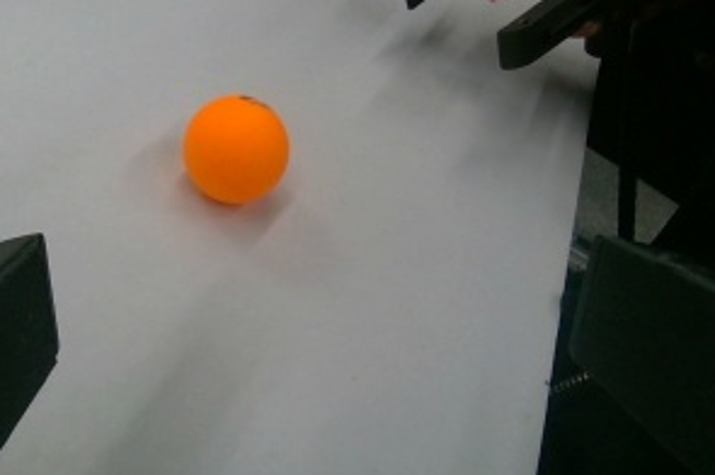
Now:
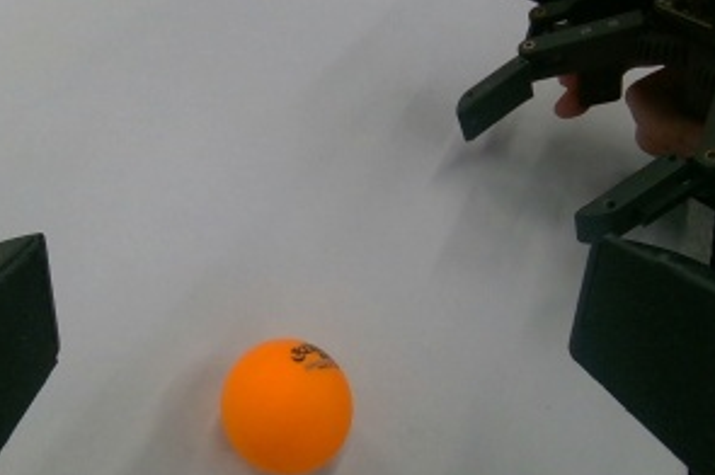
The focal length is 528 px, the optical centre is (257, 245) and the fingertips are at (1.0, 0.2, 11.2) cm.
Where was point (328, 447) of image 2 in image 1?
[271, 175]
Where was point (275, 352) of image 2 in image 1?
[226, 96]
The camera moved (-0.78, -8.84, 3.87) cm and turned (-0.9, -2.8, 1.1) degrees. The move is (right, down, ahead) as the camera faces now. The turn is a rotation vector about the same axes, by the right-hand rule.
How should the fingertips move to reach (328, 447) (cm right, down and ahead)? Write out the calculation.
Same point in image 1: (271, 175)
Lens distortion: small
Without the rotation = (271, 175) rotated by (0.9, 2.8, -1.1) degrees = (295, 166)
Parallax in y = 166 - 447 = -281 px
Pixels from centre = 166 - 245 = -79 px
Depth = (focal length * move down - pixels from centre * move ahead) / parallax = (528 * (-8.84) - (-79) * 3.87) / (-281) = (-4667.52 - (-305.73)) / (-281) = -4361.79 / (-281) = 15.5 cm
Right of the camera = (x - centre x) * depth / focal length = (328 - 257) * 15.5 / 528 = 2.1 cm
Down from the camera = (y - centre y) * depth / focal length = (447 - 245) * 15.5 / 528 = 5.9 cm
Offset = (right, down, depth) - fingertips = (2.1, 5.9, 15.5) - (1.0, 0.2, 11.2) = (1.1, 5.7, 4.3) cm
If I closed now, would that point be between the fingertips? no
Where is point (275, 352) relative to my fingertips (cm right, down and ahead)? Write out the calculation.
Same point in image 1: (226, 96)
Lens distortion: small
Without the rotation = (226, 96) rotated by (0.9, 2.8, -1.1) degrees = (249, 88)
Parallax in y = 88 - 352 = -264 px
Pixels from centre = 88 - 245 = -157 px
Depth = (focal length * move down - pixels from centre * move ahead) / parallax = (528 * (-8.84) - (-157) * 3.87) / (-264) = (-4667.52 - (-607.59)) / (-264) = -4059.93 / (-264) = 15.4 cm
Right of the camera = (x - centre x) * depth / focal length = (275 - 257) * 15.4 / 528 = 0.5 cm
Down from the camera = (y - centre y) * depth / focal length = (352 - 245) * 15.4 / 528 = 3.1 cm
Offset = (right, down, depth) - fingertips = (0.5, 3.1, 15.4) - (1.0, 0.2, 11.2) = (-0.5, 2.9, 4.2) cm
If I closed now, would that point be between the fingertips? no
